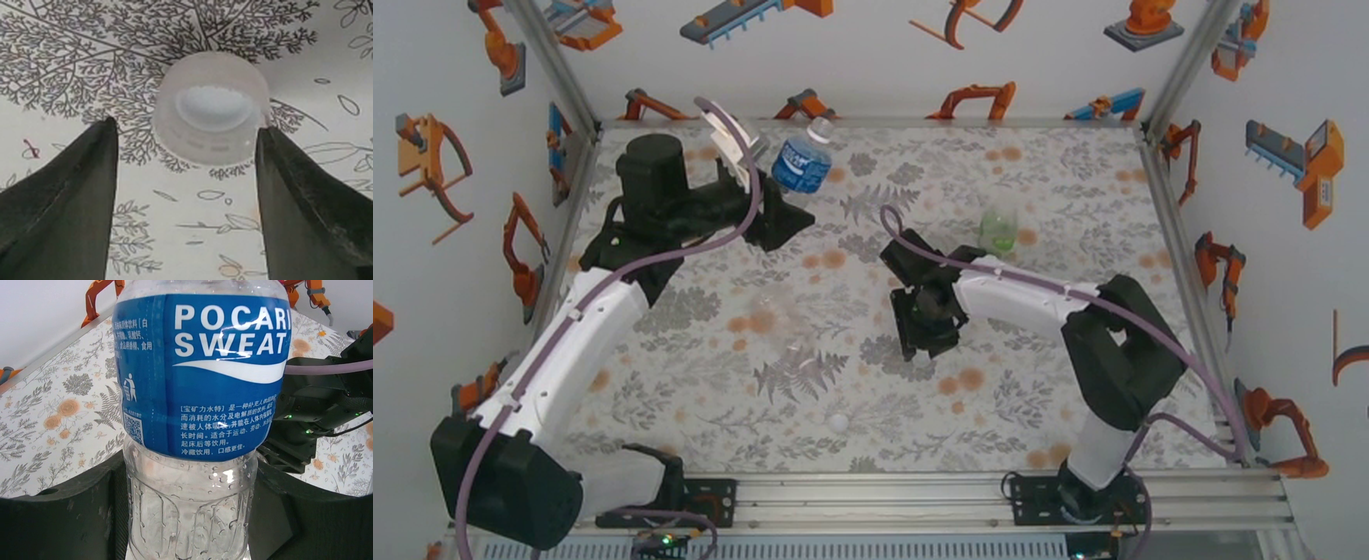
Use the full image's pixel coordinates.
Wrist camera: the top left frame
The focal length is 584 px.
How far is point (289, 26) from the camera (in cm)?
14.5
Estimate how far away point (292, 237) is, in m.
0.09
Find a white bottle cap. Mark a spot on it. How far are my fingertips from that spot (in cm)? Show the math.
Where the fingertips would meet: pixel (185, 135), depth ≈ 14.9 cm
White bottle cap: pixel (210, 107), depth ≈ 15.4 cm
Forward = object depth − fingertip depth = 15.4 − 14.9 = 0.5 cm
Right of the fingertips ≈ 0.7 cm
Down from the fingertips ≈ -0.7 cm
Total distance = √(forward² + right² + down²) = √(0.5² + 0.7² + (-0.7)²) = 1.1 cm
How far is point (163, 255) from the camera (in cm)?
21.4
